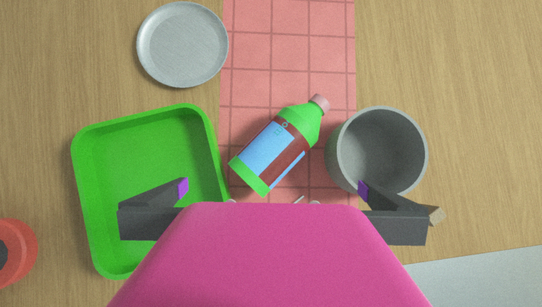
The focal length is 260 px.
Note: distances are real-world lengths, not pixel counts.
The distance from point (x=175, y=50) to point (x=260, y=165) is 226 millimeters.
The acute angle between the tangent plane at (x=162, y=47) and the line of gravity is 90 degrees.
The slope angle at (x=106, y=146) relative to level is 0 degrees.
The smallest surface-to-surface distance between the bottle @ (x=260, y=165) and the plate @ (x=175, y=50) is 109 millimeters.
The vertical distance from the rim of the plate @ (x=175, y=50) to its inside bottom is 9 millimeters.
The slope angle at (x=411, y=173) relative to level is 89 degrees.
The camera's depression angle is 83 degrees.
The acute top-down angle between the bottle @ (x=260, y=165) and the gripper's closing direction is 47 degrees.
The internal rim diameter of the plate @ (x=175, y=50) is 130 millimeters.
